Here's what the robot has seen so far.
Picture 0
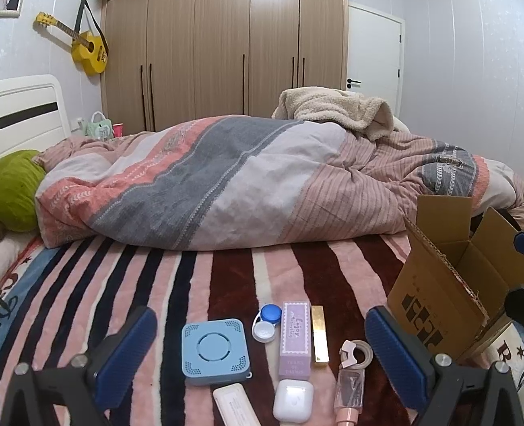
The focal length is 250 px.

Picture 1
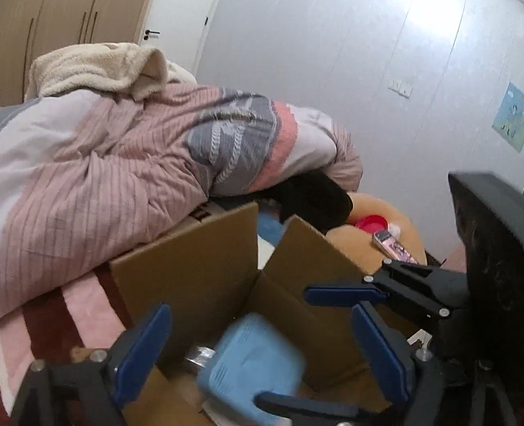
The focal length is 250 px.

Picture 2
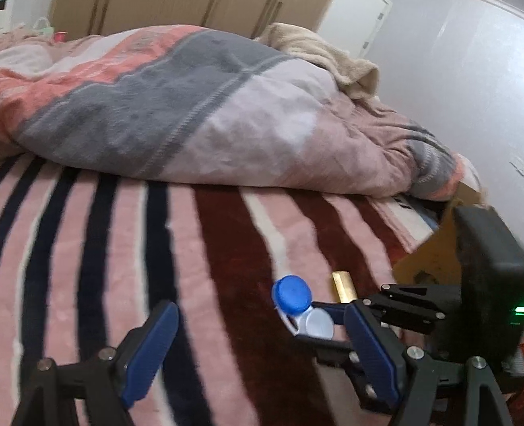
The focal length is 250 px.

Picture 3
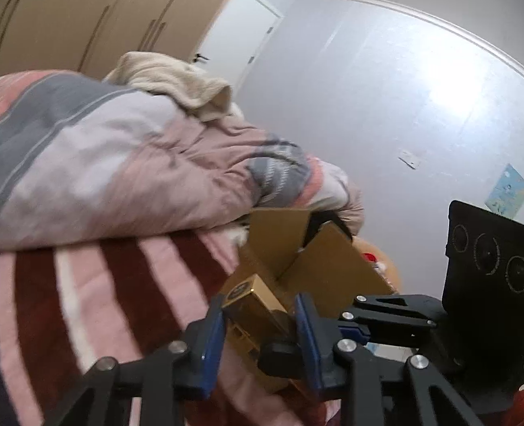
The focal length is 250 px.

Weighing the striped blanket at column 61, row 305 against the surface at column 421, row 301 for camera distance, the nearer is the surface at column 421, row 301.
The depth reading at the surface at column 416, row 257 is 162.4 centimetres.
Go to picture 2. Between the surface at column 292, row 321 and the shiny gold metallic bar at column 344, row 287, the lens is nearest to the surface at column 292, row 321.
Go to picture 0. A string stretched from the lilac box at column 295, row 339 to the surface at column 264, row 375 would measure 5.8 centimetres.
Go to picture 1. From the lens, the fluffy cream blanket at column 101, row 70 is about 45.0 centimetres away.
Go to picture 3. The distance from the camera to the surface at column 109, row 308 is 25.5 centimetres.
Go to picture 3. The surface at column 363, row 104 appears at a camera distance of 188.3 centimetres.
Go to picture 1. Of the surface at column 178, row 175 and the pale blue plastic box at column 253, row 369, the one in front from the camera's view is the pale blue plastic box at column 253, row 369.
